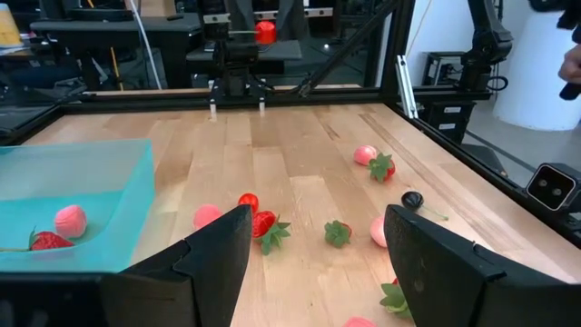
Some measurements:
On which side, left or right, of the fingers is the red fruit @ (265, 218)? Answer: Left.
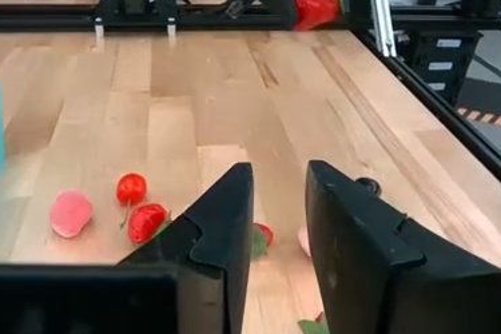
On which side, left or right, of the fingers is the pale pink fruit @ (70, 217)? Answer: Left.
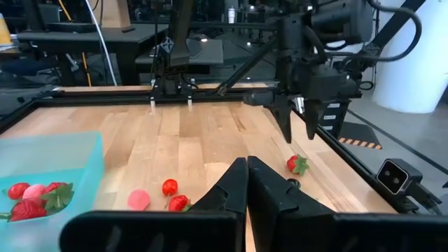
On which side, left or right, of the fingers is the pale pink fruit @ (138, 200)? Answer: Left.
